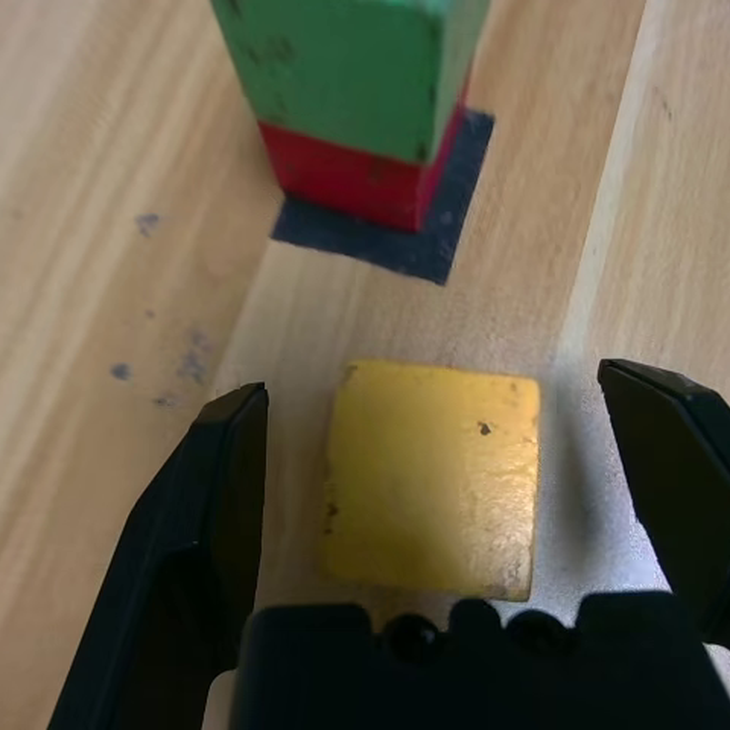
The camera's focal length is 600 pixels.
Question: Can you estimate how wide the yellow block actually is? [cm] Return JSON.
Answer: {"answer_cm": 3.7}

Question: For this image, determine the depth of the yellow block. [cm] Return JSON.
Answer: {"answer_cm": 10.5}

